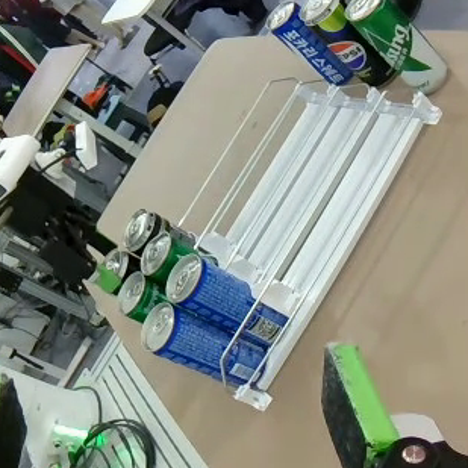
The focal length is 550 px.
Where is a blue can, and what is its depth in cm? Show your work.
Pixel: (311, 52)
Opposite edges: (275, 9), (349, 83)
Size in the image = √((349 − 275)² + (83 − 9)²) = 105 px
True size ≈ 14.1 cm
Depth = focal length × true size / size in the image = 550 × 14.1 / 105 = 73.9 cm
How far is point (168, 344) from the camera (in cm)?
51.2
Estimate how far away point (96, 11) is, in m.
4.92
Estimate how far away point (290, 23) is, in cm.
66.4
